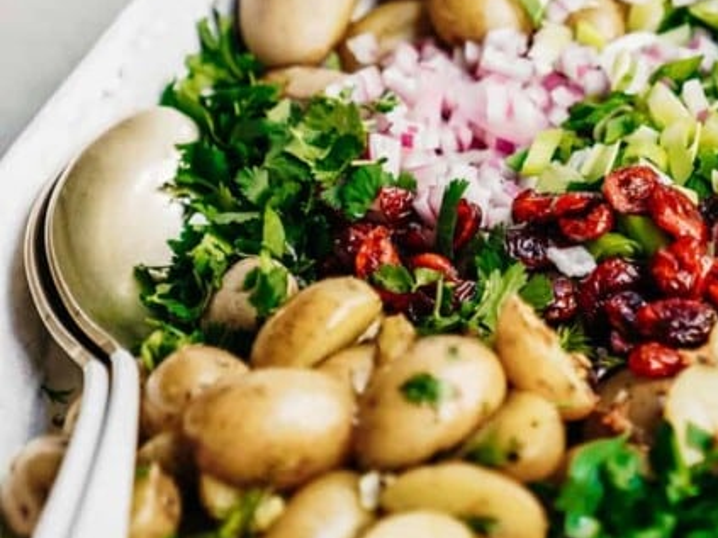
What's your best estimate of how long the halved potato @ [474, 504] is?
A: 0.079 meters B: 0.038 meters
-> B: 0.038 meters
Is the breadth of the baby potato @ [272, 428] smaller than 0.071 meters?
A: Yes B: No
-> A: Yes
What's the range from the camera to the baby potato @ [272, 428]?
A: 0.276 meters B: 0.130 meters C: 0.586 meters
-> C: 0.586 meters
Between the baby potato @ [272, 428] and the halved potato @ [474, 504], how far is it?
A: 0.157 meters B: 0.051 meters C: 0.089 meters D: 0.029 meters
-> B: 0.051 meters
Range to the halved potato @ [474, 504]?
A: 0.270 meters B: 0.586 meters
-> B: 0.586 meters
